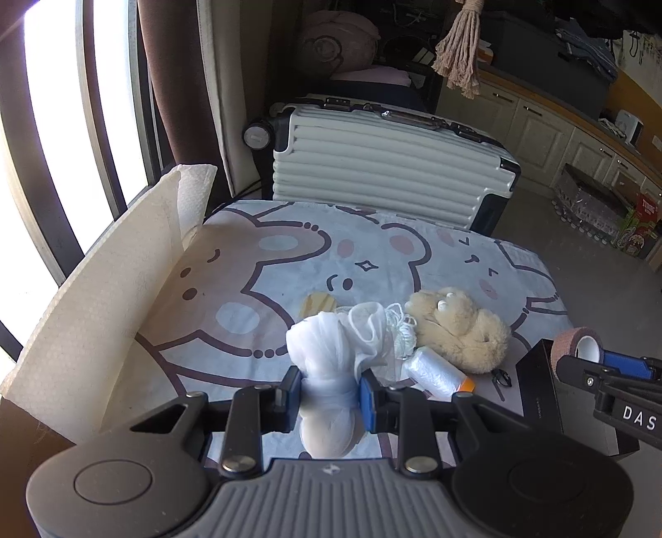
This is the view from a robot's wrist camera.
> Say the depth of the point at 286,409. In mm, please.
104 mm
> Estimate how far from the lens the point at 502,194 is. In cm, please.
52.7 cm
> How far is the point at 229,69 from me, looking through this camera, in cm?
36.4 cm
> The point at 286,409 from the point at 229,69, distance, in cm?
50.0 cm
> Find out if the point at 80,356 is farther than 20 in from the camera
Nope
